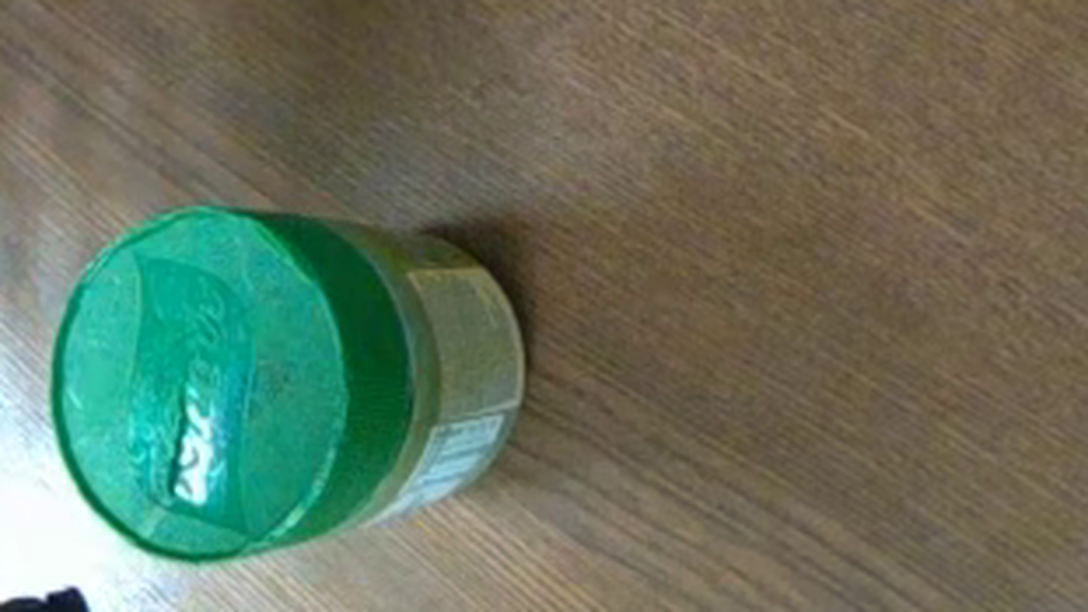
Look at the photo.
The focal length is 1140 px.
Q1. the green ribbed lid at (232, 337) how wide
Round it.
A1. That'd be about 7 cm.

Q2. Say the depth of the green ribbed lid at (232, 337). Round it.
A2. Its depth is about 21 cm.

